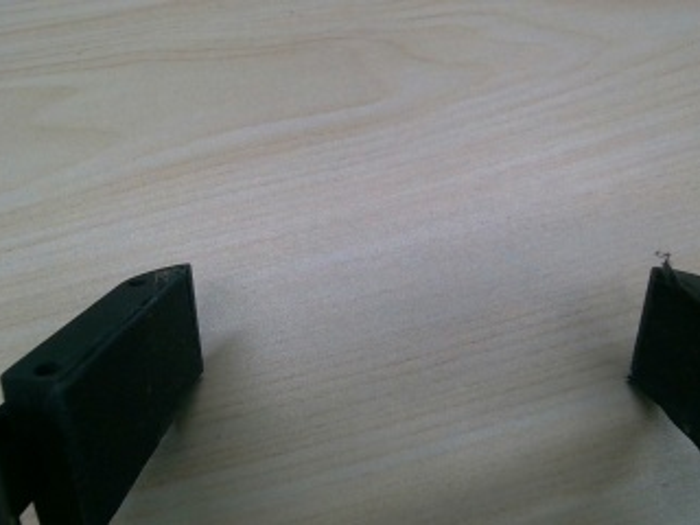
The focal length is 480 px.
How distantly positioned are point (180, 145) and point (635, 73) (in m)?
0.133

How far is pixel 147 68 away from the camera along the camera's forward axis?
0.484ft

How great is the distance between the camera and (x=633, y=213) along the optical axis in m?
0.115

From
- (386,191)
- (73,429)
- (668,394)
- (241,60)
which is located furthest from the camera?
(241,60)

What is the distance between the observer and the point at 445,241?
4.55 inches

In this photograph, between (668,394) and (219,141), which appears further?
(219,141)

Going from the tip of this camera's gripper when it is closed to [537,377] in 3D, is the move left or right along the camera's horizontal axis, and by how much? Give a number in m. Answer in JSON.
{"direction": "right", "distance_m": 0.025}

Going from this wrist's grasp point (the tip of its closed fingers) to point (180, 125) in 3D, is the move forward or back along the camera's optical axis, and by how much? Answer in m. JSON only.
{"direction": "forward", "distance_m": 0.026}

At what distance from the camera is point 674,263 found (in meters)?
0.110

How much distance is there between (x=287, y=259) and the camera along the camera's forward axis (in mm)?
118

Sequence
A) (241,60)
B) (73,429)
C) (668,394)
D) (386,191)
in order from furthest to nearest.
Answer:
(241,60), (386,191), (668,394), (73,429)

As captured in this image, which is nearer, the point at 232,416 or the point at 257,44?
the point at 232,416

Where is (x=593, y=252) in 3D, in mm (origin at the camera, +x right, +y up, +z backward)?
(59, 2, -111)

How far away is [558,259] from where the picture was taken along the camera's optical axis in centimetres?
11.1

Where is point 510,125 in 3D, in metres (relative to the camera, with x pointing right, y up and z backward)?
(0.044, 0.038, -0.129)

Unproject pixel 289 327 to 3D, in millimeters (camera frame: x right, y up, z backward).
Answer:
(-14, -15, -112)

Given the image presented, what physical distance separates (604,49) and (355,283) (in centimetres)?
10.6

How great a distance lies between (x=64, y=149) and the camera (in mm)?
139

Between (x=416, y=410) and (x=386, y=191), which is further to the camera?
(x=386, y=191)

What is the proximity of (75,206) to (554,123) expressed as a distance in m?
0.132

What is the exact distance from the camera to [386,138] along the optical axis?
0.426 feet

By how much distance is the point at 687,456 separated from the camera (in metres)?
0.094

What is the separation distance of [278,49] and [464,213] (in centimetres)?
7.9

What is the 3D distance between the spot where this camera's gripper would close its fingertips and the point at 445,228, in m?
0.018

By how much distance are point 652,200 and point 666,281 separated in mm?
52

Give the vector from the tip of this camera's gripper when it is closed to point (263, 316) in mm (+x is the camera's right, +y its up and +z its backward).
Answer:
(-36, -5, -1)
